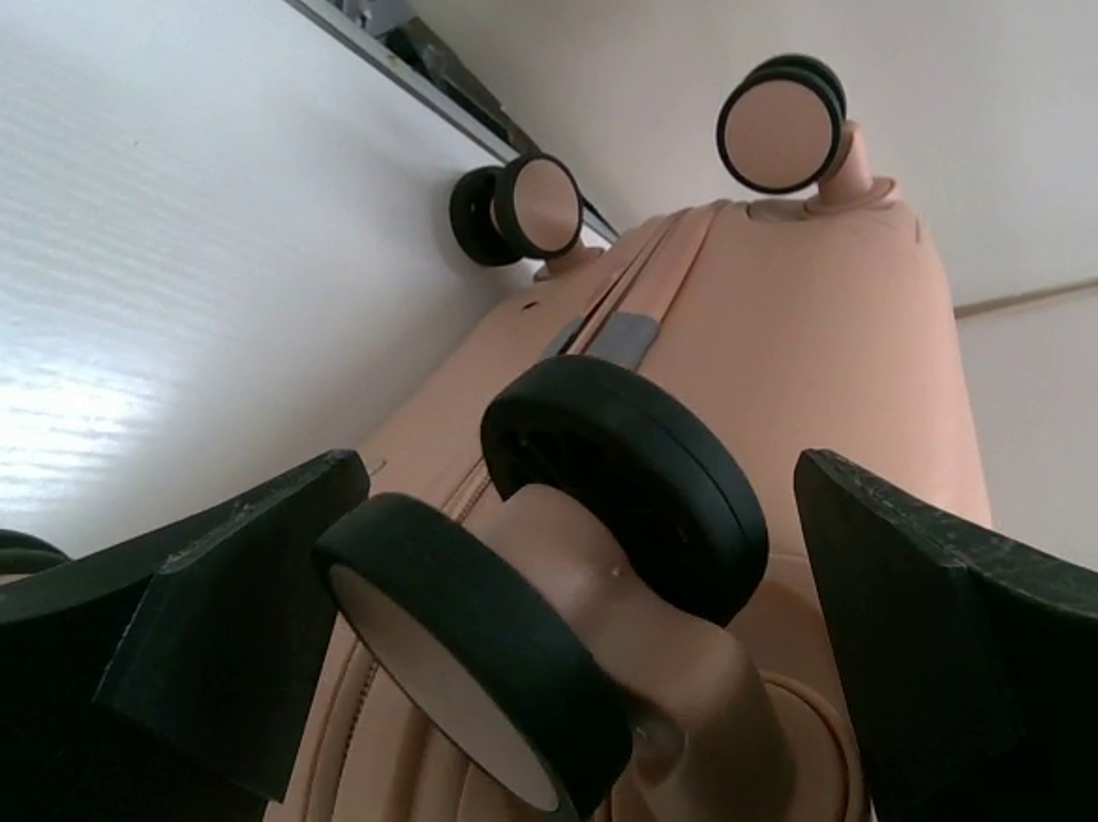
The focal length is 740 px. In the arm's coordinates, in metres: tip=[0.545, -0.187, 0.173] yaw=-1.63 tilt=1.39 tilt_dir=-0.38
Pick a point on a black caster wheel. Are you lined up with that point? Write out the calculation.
Black caster wheel: pixel (556, 410)
Spot straight below the gripper: (129, 516)
Gap right in the image ≈ -0.028 m (as if seen from straight overhead; perspective puts the point's pixel right of the landing spot)
Gap up in the image ≈ 0.002 m
Image right, in the arm's axes = (cos(yaw), sin(yaw)) = (cos(-1.63), sin(-1.63)) = (-0.059, -0.998)
Image up, in the arm's axes = (-sin(yaw), cos(yaw)) = (0.998, -0.059)
Move = gap right × image right + gap up × image up = -0.028 × (-0.059, -0.998) + 0.002 × (0.998, -0.059) = (0.004, 0.028) m
New position = tip + move = (0.545, -0.187) + (0.004, 0.028) = (0.549, -0.159) m
Distance to move = √(0.004² + 0.028²) = 0.028 m
Lined up (within 0.02 m)? 0.028 ≥ 0.02, so no
